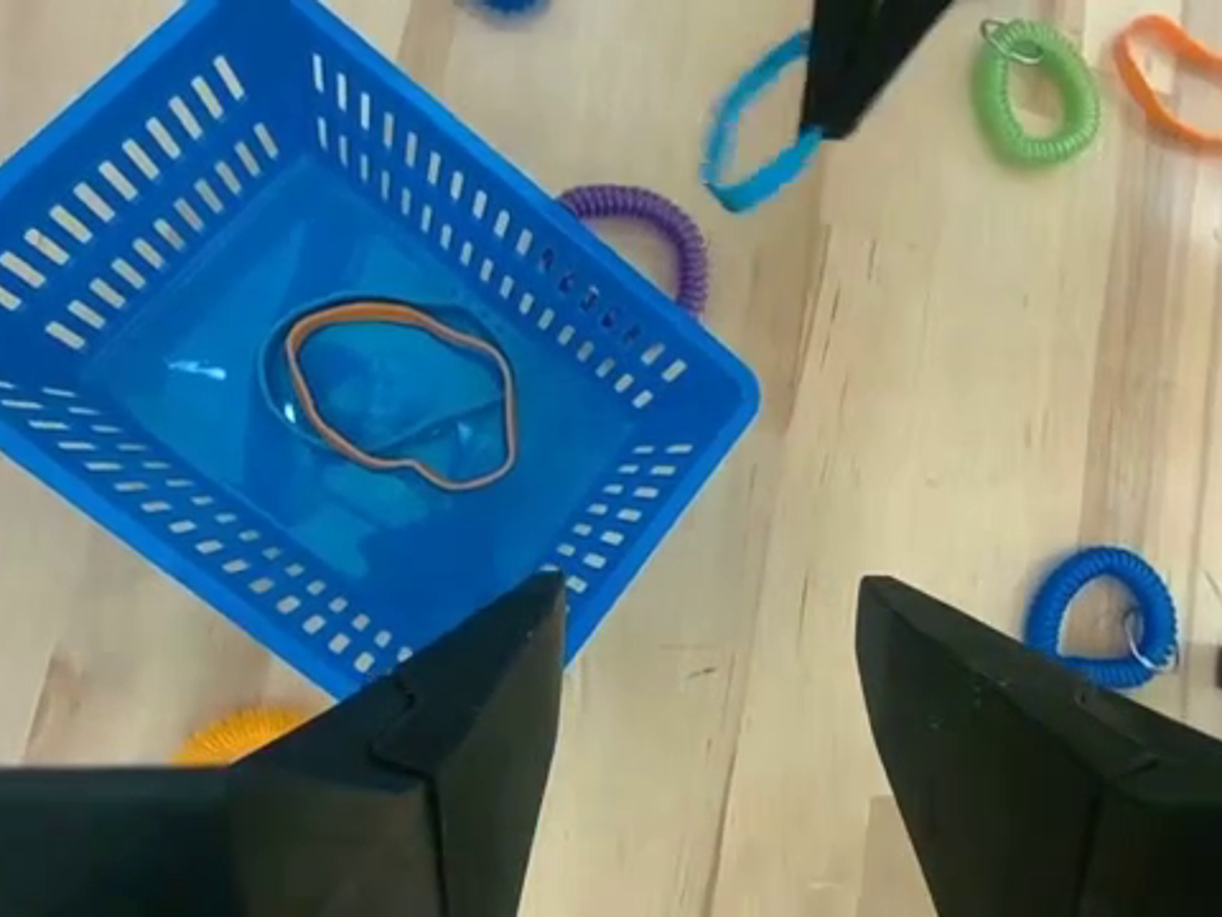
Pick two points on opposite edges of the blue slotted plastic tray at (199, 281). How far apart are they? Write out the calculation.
Real size ≈ 15.5 cm
Edge pixels: (52, 120), (648, 560)
Apparent size = √((648 - 52)² + (560 - 120)²) = 741 px
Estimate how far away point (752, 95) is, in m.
0.270
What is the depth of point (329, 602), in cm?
20.6
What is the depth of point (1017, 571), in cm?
27.5
